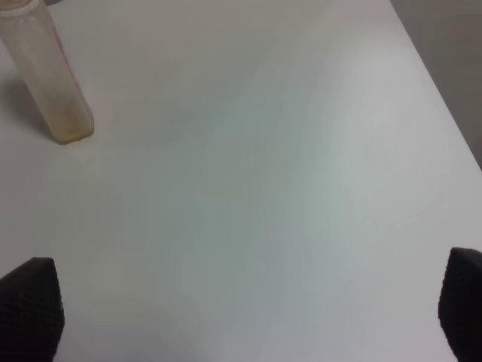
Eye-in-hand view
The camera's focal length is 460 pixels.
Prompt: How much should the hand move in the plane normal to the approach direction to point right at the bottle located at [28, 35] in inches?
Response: left by 6.3, up by 1.5

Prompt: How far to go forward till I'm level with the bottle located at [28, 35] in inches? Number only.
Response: 11.1

